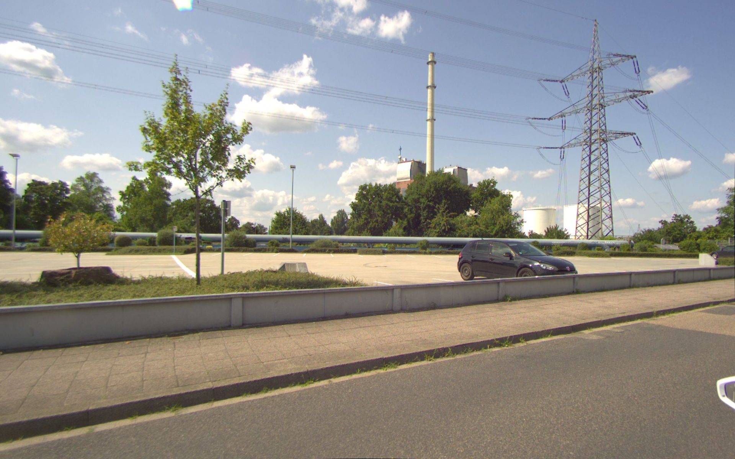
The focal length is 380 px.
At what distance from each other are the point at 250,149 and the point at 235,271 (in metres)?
2.42

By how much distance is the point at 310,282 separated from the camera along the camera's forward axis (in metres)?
6.55

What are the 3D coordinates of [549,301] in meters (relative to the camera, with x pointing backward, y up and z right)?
(-7.71, -1.37, 3.67)

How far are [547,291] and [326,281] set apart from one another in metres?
5.52

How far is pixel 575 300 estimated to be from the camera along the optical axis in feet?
26.4

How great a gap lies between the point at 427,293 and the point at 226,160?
4.75 metres

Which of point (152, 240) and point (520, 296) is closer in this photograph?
point (520, 296)

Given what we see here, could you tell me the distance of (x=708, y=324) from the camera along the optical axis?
649 cm

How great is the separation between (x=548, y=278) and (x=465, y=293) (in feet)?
10.1

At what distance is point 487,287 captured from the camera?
8831 millimetres

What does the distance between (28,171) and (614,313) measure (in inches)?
3619

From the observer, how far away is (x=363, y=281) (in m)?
7.09

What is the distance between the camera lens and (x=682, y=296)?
9.32 metres

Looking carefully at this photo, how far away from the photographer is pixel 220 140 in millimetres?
7648

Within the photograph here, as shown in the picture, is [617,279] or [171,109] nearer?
[171,109]

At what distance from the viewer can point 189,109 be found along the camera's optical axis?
647cm

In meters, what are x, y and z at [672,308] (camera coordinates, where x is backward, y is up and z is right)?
(-8.13, -1.57, 6.52)

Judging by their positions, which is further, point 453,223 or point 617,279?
point 453,223

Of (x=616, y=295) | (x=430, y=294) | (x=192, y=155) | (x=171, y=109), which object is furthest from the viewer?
(x=616, y=295)

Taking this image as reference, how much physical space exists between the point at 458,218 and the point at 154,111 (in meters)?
51.3

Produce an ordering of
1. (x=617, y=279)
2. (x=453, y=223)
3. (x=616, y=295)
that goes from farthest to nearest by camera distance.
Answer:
(x=453, y=223), (x=617, y=279), (x=616, y=295)

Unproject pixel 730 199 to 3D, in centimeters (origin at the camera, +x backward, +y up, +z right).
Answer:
(-5563, 473, 5319)

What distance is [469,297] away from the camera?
7.91 m
